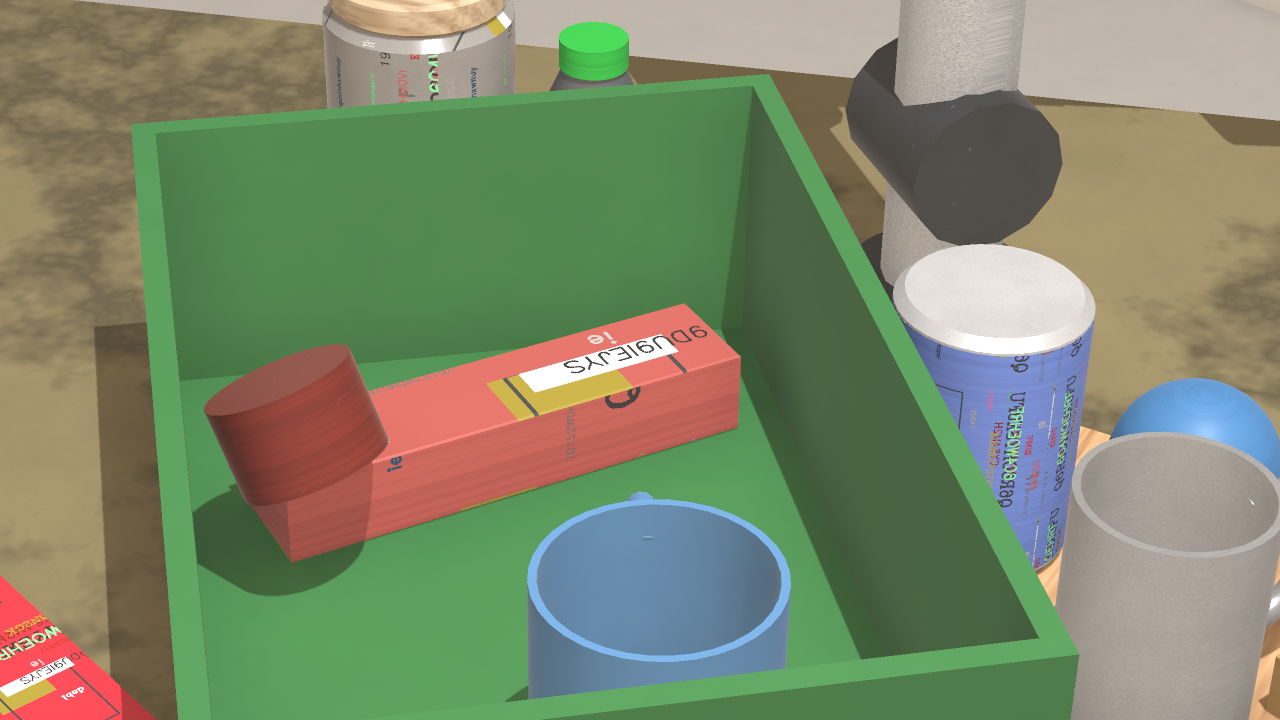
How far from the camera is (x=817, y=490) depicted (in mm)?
1017

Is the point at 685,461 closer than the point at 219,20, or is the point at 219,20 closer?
the point at 685,461

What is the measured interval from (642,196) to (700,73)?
0.272 m

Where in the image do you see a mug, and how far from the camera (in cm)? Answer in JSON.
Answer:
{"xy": [653, 598], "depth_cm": 88.4}

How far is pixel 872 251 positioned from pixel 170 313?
339mm

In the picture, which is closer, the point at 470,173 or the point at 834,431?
the point at 834,431

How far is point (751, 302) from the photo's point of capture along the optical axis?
110.1cm

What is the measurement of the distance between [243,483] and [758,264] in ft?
0.847

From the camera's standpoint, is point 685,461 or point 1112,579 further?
point 685,461

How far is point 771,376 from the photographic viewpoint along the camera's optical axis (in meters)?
1.077

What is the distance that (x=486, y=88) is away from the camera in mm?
1115

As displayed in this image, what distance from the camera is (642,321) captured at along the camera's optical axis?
105.9 centimetres

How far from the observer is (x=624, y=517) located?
2.832ft

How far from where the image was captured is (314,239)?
3.470 ft

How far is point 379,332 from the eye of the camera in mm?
1088

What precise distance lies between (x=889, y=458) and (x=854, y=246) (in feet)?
0.292

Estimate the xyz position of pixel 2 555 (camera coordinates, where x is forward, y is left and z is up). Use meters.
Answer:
(0.987, 0.243, -0.075)

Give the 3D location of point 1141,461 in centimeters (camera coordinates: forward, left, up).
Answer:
(90.5, -17.5, -3.6)
